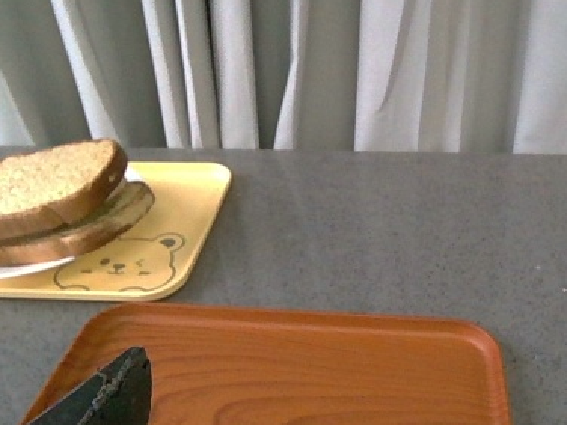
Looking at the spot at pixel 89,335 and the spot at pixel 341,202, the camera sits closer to the spot at pixel 89,335.
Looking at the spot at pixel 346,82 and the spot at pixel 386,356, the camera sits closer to the spot at pixel 386,356.
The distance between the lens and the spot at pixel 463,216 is 22.7 in.
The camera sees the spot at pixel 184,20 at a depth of 25.5 in.
